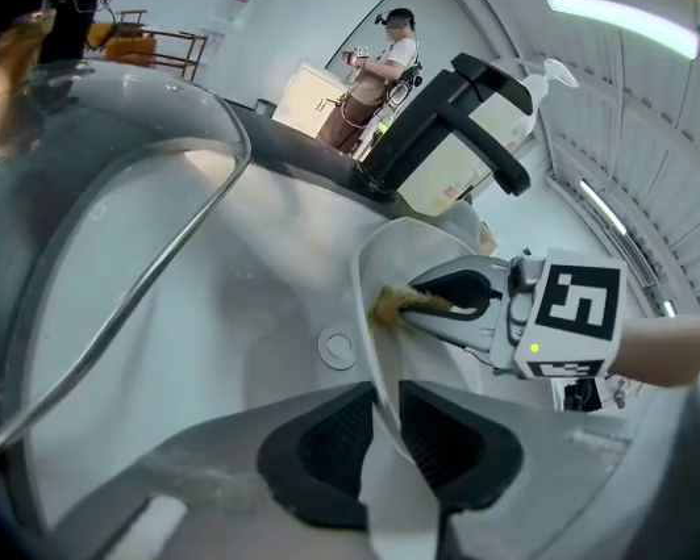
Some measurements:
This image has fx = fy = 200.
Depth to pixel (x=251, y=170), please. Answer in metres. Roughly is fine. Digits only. 0.14
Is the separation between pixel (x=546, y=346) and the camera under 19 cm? Yes.
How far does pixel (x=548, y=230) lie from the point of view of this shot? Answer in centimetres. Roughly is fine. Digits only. 283
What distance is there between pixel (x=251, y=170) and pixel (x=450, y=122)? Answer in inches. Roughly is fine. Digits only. 7
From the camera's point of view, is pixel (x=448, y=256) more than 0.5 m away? No.
